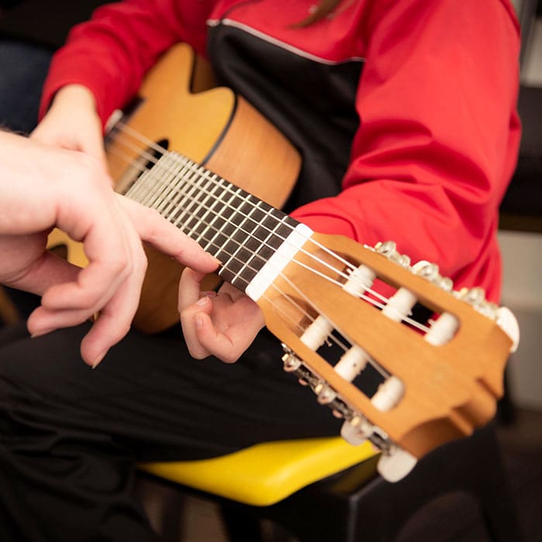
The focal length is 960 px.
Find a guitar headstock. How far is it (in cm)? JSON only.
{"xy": [390, 345], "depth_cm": 57.9}
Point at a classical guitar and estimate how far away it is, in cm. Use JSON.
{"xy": [309, 274], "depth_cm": 64.7}
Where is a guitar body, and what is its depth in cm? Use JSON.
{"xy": [200, 142], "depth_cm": 92.2}
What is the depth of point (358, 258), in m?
0.622
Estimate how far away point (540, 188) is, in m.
0.945
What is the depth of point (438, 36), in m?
0.775
